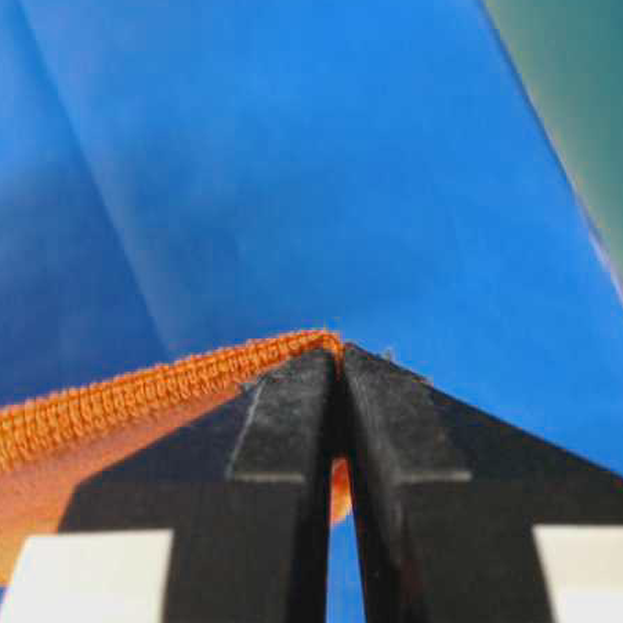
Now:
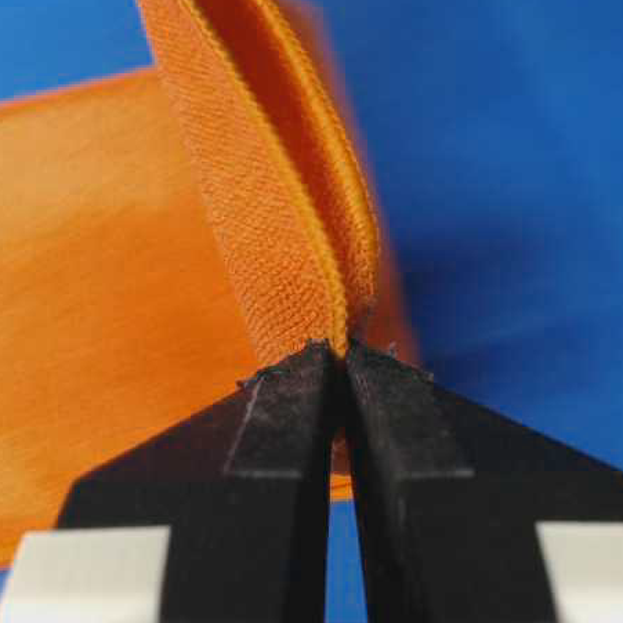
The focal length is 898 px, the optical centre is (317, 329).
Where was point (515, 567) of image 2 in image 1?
on the gripper
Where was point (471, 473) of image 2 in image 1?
on the gripper
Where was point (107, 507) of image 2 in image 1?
on the gripper
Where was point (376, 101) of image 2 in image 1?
out of view
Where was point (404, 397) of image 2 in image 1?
on the gripper
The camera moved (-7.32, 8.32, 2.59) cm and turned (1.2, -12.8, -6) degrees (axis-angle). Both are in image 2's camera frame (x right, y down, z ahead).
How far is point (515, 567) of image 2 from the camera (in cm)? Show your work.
Match in image 1: it moves with the camera, so can't triangulate
Depth ≈ 7.3 cm
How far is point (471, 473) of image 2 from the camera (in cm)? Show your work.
Match in image 1: it moves with the camera, so can't triangulate
Depth ≈ 8.6 cm
